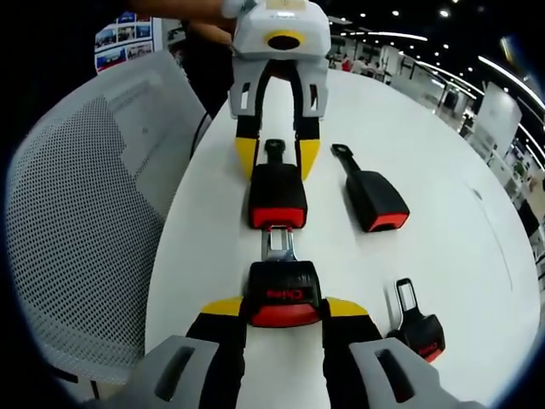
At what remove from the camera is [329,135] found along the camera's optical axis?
29.2 cm

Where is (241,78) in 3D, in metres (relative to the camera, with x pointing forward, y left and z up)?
(0.136, 0.035, 0.126)

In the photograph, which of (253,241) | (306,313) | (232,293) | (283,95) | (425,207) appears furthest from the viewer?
(283,95)

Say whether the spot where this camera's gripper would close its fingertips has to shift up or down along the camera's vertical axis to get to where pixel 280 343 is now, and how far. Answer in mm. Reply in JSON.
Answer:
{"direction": "down", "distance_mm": 36}

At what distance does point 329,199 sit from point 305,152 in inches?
2.34

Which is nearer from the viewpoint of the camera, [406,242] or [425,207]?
[406,242]

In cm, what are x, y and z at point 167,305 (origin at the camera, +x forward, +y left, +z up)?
(11.7, 9.4, -8.0)

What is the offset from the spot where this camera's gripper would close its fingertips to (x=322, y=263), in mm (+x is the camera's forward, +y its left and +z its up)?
(24, -34, 16)

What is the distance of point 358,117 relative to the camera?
375 millimetres

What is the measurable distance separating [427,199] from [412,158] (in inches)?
4.87

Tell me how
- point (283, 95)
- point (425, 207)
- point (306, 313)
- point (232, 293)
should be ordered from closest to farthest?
point (306, 313) → point (232, 293) → point (425, 207) → point (283, 95)

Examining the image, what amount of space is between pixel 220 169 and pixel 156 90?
0.654 ft

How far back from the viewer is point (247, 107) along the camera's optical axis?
15.2 centimetres

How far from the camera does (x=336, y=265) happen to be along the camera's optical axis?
0.488 ft

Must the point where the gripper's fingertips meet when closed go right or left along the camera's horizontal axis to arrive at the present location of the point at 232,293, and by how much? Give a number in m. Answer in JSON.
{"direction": "left", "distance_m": 0.041}

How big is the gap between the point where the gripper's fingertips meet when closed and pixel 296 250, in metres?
0.043

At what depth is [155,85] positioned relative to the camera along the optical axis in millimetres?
197

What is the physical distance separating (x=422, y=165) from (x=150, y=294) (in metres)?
0.462

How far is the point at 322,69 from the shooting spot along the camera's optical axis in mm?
133

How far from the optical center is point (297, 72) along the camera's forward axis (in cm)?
13.7

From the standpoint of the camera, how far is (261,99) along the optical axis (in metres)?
0.158

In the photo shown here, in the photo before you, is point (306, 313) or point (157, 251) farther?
point (157, 251)

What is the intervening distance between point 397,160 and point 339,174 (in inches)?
5.70

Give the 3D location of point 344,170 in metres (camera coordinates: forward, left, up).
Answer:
(0.230, -0.090, 0.055)

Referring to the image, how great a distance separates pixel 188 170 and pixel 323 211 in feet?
0.599

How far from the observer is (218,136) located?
27.9 cm

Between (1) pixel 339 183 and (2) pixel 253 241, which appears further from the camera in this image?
(1) pixel 339 183
